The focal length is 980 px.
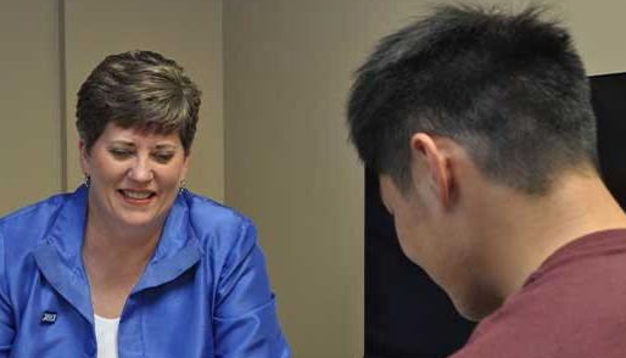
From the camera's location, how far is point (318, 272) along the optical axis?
110 inches

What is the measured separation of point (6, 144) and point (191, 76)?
0.64m

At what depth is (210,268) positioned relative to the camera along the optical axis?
6.56 ft

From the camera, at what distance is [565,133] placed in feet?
3.00

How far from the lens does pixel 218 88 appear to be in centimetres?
331

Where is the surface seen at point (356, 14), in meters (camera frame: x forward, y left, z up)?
(2.61, -0.11, 0.44)

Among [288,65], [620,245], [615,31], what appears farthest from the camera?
[288,65]

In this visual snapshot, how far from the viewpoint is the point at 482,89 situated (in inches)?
36.4

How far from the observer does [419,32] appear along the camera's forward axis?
0.98 metres

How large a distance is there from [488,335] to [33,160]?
2.54m

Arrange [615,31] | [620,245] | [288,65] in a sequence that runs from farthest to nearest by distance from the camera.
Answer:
[288,65] > [615,31] > [620,245]

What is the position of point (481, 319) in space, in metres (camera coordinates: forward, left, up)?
(0.95, -0.16, -0.14)

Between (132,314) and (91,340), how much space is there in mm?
93

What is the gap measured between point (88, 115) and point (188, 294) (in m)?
0.42

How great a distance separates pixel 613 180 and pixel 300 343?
1466 mm

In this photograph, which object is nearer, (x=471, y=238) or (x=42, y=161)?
(x=471, y=238)

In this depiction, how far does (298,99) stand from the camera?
9.35ft

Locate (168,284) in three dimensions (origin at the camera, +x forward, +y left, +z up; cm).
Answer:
(199, 29, -22)

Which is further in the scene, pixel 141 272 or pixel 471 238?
pixel 141 272

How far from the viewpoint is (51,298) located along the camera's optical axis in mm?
1948

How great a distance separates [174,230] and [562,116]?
4.10ft

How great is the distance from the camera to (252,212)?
3.14m

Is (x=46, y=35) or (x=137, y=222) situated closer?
(x=137, y=222)
